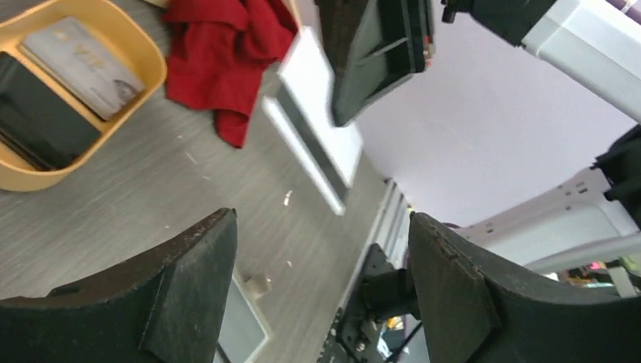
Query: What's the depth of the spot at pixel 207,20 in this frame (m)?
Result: Close to 0.458 m.
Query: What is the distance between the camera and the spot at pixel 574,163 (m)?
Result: Depth: 0.687 m.
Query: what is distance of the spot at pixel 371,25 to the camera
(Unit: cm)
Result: Maybe 21.9 cm.
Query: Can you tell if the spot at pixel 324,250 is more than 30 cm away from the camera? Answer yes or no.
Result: Yes.
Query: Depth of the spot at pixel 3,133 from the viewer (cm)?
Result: Maybe 28.4 cm.
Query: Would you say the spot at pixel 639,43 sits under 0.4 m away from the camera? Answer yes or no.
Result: Yes.
